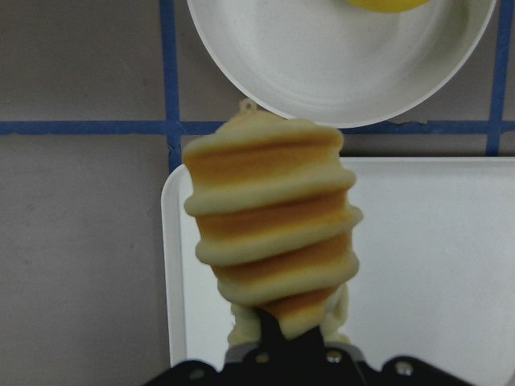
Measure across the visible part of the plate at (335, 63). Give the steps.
Physical size ≈ 15.5 cm
Edge pixels: (217, 64), (462, 64)
Apparent size = 462 − 217 = 245 px
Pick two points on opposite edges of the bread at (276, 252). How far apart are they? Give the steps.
Physical size ≈ 7.8 cm
Edge pixels: (264, 112), (284, 335)
Apparent size = √((284 − 264)² + (335 − 112)²) = 224 px
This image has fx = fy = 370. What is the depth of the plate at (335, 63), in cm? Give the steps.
Depth = focal length × physical size ÷ apparent size = 370 × 15.5 ÷ 245 = 23.4 cm
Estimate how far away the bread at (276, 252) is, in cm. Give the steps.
Depth = focal length × physical size ÷ apparent size = 370 × 7.8 ÷ 224 = 12.9 cm
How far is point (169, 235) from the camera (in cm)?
28.1
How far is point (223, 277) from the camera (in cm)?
13.3
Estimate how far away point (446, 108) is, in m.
0.271
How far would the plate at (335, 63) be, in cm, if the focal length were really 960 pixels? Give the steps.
Depth = focal length × physical size ÷ apparent size = 960 × 15.5 ÷ 245 = 60.7 cm
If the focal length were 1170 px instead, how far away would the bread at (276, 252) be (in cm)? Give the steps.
Depth = focal length × physical size ÷ apparent size = 1170 × 7.8 ÷ 224 = 40.7 cm
